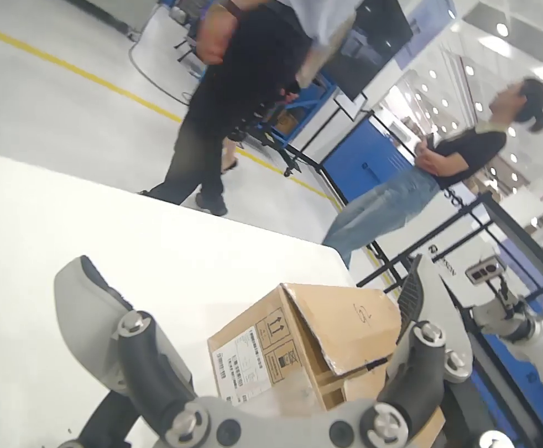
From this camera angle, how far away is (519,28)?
11.667 feet

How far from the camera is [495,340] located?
2.197 m

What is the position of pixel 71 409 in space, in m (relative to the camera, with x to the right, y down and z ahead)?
(-0.190, 0.173, 0.232)

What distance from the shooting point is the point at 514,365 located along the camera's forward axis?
205.9 centimetres

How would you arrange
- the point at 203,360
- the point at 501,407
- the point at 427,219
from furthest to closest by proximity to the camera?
the point at 427,219 → the point at 501,407 → the point at 203,360

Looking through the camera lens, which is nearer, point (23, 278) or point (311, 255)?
point (23, 278)

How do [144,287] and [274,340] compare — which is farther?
[144,287]

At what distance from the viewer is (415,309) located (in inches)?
3.85

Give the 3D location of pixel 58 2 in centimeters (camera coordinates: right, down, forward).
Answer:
(-184.2, -191.6, 229.4)

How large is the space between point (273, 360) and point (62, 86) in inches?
80.67

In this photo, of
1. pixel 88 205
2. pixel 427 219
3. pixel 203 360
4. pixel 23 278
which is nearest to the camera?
pixel 23 278

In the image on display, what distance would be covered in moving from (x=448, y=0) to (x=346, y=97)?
5.354 ft

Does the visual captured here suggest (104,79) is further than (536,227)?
No

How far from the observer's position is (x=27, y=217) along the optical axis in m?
0.323

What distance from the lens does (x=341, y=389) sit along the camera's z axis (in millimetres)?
253

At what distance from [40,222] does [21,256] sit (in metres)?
0.057

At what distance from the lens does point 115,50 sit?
239.8cm

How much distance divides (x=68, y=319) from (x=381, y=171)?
3714 mm

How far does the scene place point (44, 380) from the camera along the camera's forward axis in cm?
23.6

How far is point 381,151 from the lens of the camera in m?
3.463

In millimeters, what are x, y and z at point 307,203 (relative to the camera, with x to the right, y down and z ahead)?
(392, -225, 2926)

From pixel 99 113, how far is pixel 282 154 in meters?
1.925

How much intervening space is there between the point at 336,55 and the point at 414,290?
2.835m
